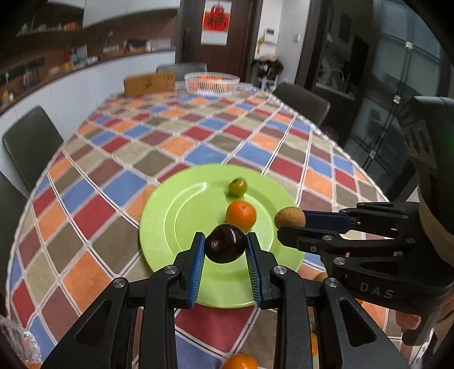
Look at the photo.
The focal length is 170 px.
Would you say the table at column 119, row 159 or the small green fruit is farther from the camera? The table
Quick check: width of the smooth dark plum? 0.028 metres
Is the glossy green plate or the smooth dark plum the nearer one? The smooth dark plum
